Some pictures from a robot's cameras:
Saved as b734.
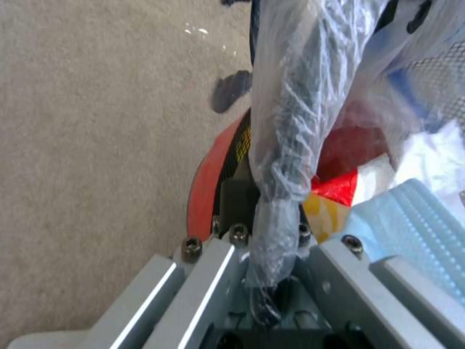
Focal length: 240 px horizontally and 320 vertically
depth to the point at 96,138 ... 31.2 cm
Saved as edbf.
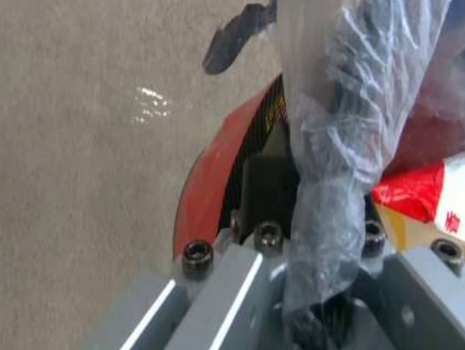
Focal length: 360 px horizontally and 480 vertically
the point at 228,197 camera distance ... 14.6 cm
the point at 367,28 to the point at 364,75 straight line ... 0.8 cm
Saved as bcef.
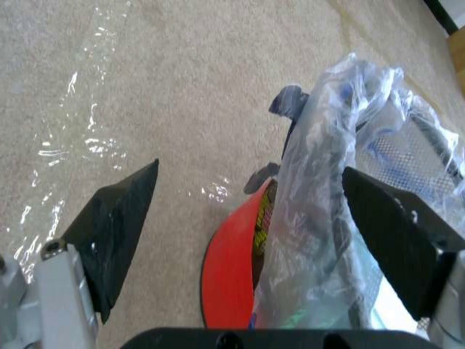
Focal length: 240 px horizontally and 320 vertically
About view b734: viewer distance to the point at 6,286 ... 25.2 cm
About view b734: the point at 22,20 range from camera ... 27.8 cm
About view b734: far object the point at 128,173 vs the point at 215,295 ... the point at 128,173
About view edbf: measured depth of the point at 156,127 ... 51.3 cm
